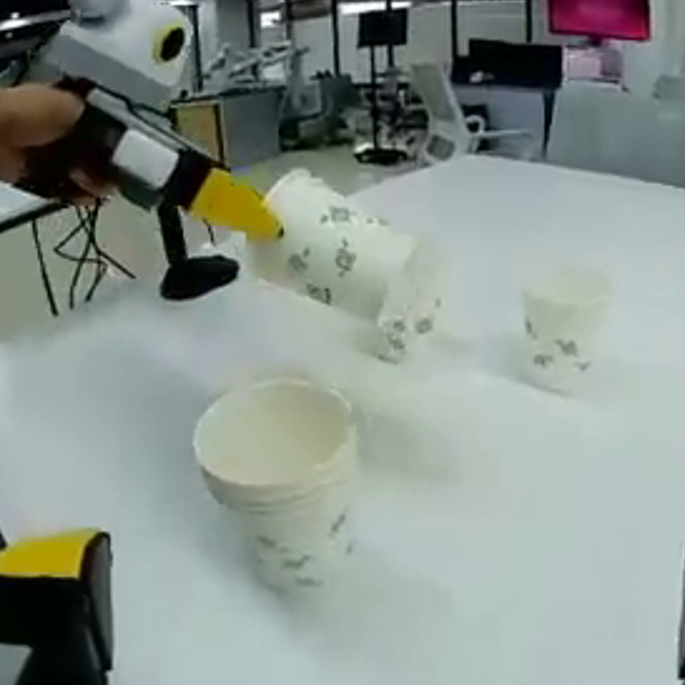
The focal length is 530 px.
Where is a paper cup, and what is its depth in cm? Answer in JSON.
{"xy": [337, 257], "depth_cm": 28.0}
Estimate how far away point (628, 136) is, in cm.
108.9
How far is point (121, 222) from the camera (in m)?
3.689
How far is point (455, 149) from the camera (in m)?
2.208
